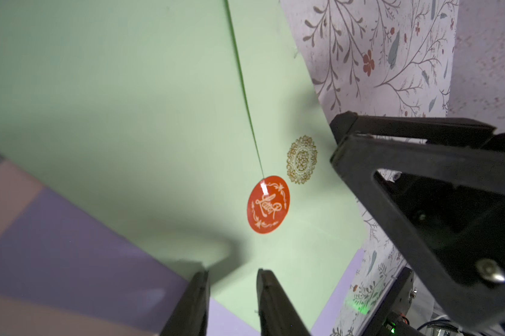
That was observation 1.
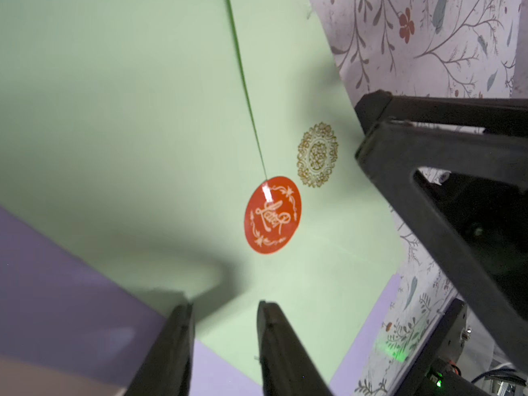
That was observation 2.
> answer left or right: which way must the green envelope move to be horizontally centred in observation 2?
right
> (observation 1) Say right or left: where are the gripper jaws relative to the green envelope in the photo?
right
